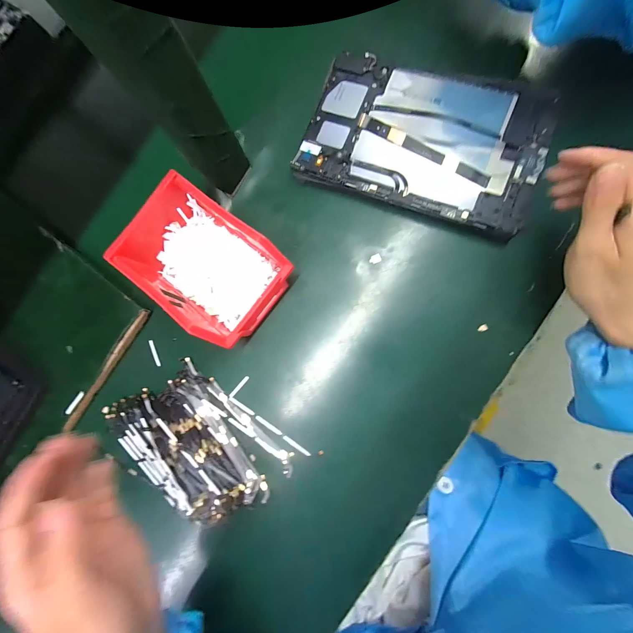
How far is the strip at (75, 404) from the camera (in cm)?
31.1
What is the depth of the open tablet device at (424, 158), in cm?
28.7
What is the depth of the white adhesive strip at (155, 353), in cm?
31.9
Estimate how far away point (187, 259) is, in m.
0.242
